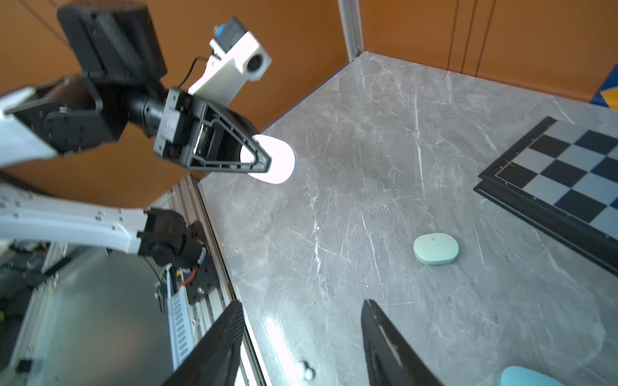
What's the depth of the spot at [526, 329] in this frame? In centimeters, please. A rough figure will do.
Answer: 26 cm
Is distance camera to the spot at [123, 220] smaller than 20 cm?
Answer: no
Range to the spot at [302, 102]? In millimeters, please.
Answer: 726 mm
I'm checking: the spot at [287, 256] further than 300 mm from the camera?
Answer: yes
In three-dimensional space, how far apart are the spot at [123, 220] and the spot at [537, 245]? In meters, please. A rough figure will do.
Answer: 0.65 m
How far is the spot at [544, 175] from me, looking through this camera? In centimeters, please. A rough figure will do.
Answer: 32 cm
